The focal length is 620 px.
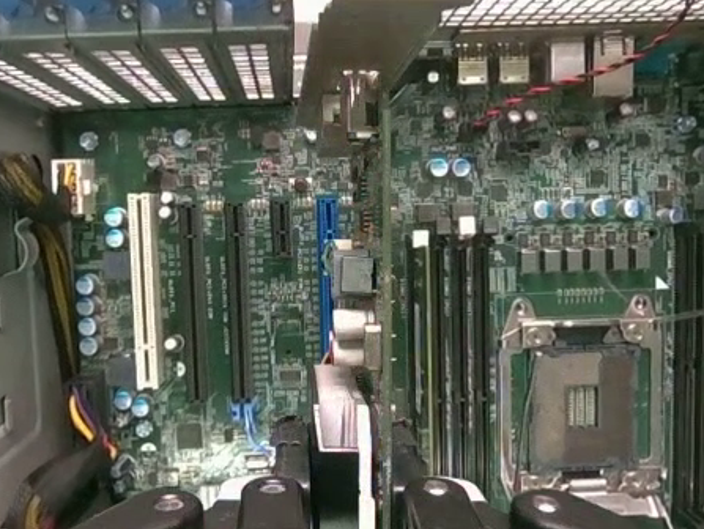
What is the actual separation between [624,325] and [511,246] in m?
0.06

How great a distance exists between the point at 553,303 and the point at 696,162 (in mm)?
92

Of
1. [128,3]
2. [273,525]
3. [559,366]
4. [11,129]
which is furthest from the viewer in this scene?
[559,366]

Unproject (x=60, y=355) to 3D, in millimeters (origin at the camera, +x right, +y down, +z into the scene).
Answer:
(-129, 40, 266)

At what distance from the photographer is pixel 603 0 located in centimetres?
22.2

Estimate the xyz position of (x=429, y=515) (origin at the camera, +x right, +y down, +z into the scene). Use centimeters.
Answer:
(1.2, 4.0, 10.0)

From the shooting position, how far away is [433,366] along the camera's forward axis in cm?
28.5

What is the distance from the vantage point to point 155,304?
264 mm

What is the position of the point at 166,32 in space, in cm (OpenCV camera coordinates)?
(-5.1, -6.4, 16.5)

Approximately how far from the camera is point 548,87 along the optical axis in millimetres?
244

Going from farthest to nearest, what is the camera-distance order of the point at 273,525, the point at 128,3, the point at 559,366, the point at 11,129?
the point at 559,366 → the point at 11,129 → the point at 128,3 → the point at 273,525

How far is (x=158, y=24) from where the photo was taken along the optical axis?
0.16 meters

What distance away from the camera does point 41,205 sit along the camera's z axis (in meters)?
0.21

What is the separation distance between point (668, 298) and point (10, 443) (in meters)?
0.29

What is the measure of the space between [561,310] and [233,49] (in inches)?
7.50

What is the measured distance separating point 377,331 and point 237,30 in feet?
0.31

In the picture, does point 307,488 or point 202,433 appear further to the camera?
point 202,433

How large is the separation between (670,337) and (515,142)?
0.12m

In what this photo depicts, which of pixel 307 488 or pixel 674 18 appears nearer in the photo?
pixel 307 488

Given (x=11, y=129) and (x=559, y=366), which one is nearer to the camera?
(x=11, y=129)

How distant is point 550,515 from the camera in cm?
10.1

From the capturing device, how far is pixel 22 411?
0.765 ft

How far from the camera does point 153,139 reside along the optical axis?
270 mm
